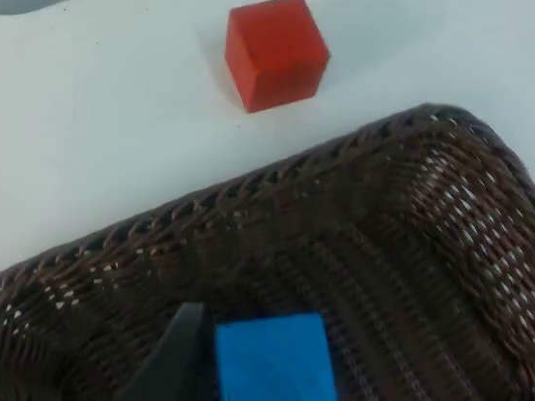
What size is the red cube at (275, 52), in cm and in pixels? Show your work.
Actual size ≈ 6.6 cm
Edge pixels: (262, 2), (289, 102)
Apparent size = sqrt((289 - 262)^2 + (102 - 2)^2) = 104 px
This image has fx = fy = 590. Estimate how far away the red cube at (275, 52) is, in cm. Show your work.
Distance from the camera = focal length * actual size / apparent size = 590 * 6.6 / 104 = 37.4 cm
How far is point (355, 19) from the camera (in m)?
0.430
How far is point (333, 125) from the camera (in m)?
0.393
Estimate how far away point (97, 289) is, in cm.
29.4
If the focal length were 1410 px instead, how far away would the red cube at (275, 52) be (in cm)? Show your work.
Distance from the camera = focal length * actual size / apparent size = 1410 * 6.6 / 104 = 89.5 cm
